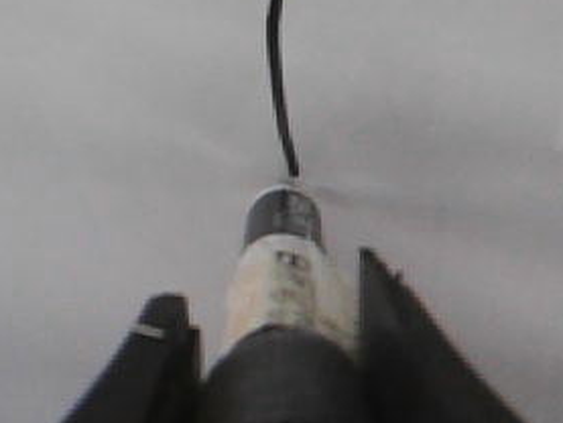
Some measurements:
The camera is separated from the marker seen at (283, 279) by 4.8 inches.
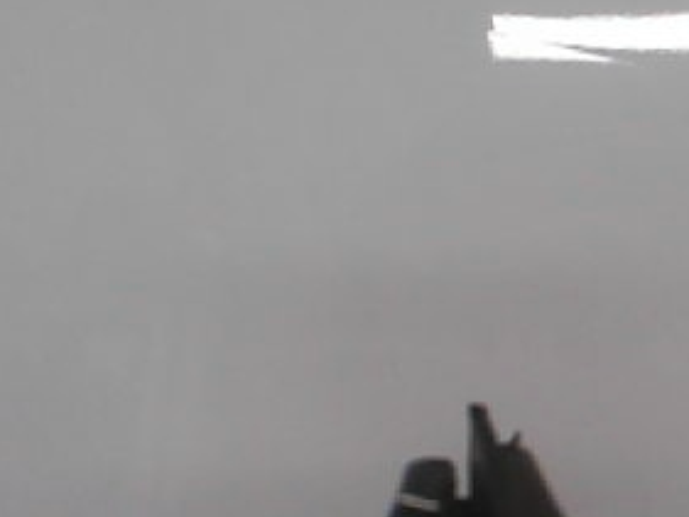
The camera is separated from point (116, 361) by 14.9 inches.
